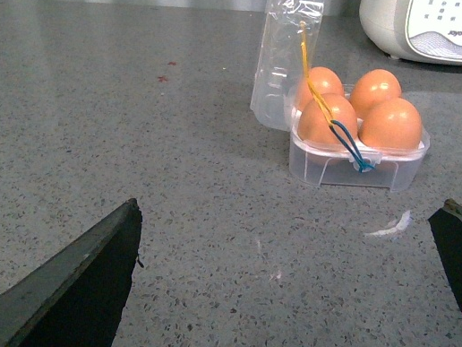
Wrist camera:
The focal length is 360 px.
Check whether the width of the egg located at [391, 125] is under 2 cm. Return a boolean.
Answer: false
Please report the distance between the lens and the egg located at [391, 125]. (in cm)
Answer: about 24.3 cm
